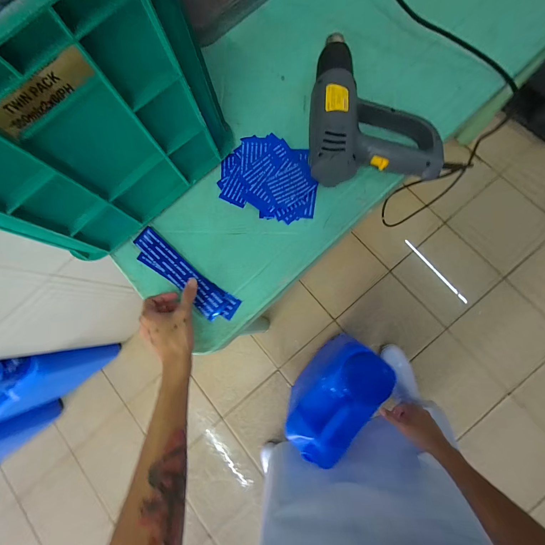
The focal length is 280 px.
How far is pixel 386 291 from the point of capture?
1.073 meters

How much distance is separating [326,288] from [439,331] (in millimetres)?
443

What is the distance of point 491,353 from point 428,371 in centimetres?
22.0

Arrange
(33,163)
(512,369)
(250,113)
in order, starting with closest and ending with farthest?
(33,163), (250,113), (512,369)

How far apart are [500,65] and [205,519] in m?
1.523

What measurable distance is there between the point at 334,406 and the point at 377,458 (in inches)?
5.36

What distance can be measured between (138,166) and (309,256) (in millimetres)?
285

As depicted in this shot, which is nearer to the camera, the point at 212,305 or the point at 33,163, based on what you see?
the point at 33,163

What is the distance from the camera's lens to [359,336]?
1067 mm

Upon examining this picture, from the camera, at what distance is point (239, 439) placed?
1.051 metres

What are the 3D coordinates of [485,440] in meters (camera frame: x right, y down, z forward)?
(0.735, 0.580, 0.952)

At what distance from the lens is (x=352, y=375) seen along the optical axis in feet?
2.264

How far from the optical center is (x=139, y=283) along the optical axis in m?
0.473

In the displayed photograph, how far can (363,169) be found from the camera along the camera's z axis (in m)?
0.463

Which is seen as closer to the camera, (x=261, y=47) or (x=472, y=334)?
(x=261, y=47)

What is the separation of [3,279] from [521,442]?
1567 mm

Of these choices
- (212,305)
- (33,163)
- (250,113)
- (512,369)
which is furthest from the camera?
(512,369)

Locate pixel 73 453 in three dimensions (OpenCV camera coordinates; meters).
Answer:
(-0.800, 0.726, 1.108)

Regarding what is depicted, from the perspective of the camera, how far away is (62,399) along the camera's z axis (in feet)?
3.646

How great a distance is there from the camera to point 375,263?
3.552 feet

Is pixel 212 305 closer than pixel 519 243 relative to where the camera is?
Yes

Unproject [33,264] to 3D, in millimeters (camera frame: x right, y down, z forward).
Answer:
(-517, -17, 598)

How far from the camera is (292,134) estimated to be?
1.607 ft
